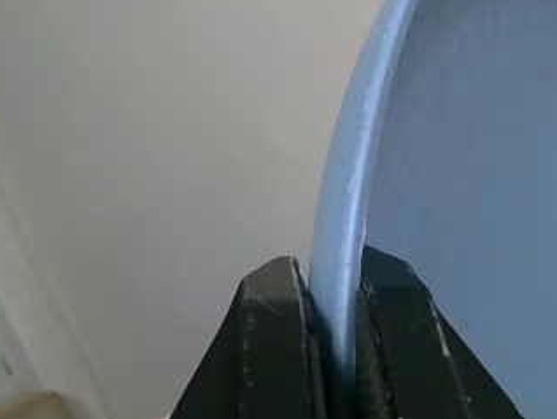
Prompt: how far point (191, 404) from point (408, 184)
Measure in mm.
Response: The straight-line distance between point (191, 404) and point (408, 184) is 65 millimetres.

Prompt: Length of the straight line joining point (316, 288) and point (286, 376)? Measure in mm.
Response: The actual distance between point (316, 288) and point (286, 376) is close to 14 millimetres.

Prompt: Work out how far point (365, 97) is from the camera's viewpoint. Measure in mm.
Response: The z-distance from the camera to point (365, 97) is 82 millimetres.

Prompt: depth from camera for point (247, 355)
Measure in mm.
Response: The distance between the lens and point (247, 355) is 68 millimetres.

Prompt: Which sits closer to the camera, point (408, 184) or point (316, 288), in this frame?
Response: Measured from the camera, the closer of point (408, 184) and point (316, 288) is point (316, 288).

